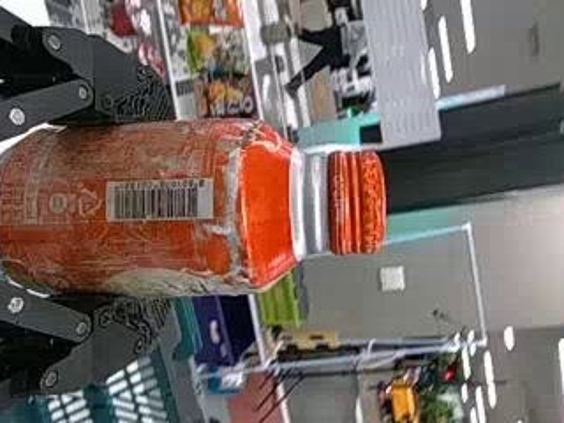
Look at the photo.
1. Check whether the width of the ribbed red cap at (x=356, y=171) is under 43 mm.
yes
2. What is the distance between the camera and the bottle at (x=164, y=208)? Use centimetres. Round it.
Depth: 12 cm.
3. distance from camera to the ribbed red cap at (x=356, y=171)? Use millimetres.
The depth is 133 mm.
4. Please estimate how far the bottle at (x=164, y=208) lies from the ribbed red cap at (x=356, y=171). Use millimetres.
roughly 65 mm
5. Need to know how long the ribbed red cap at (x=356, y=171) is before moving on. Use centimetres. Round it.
Somewhere around 4 cm.
